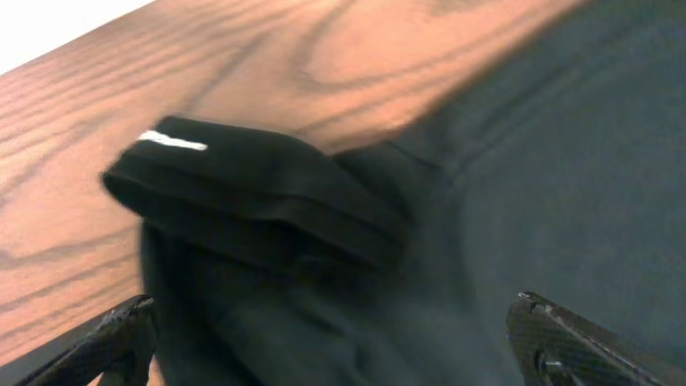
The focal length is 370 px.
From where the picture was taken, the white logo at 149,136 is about 0.208 metres away.
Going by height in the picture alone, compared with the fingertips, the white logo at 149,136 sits higher.
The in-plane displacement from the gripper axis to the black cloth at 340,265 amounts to 0.004 metres to the right and 0.047 metres down.
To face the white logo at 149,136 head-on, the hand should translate 0.105 metres to the left and 0.005 metres up.
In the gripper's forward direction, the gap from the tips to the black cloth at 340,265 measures 0.078 metres.
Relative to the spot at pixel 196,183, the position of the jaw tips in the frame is lower.
